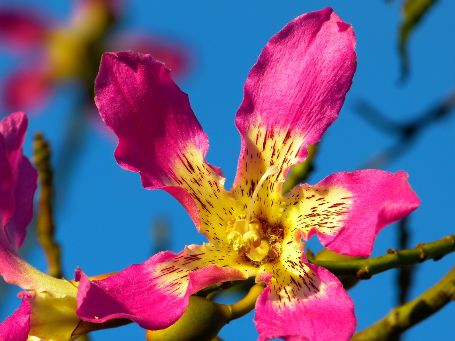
A gripper closing on the silk floss tree flower near <253, 196> needs an opening of about 103 mm.
The pink petal near <158, 134> is approximately 30 mm in width.
The physical width of the curved pink petal near <296, 88> comes out to 32 mm.
In camera coordinates, the pink petal near <158, 134> has a depth of 331 mm.
